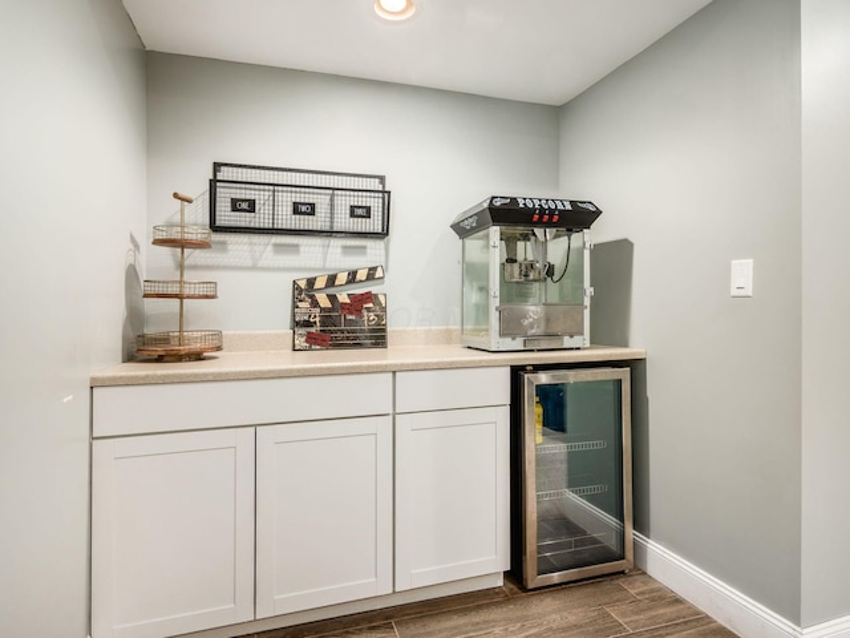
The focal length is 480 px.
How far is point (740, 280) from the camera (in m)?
1.652
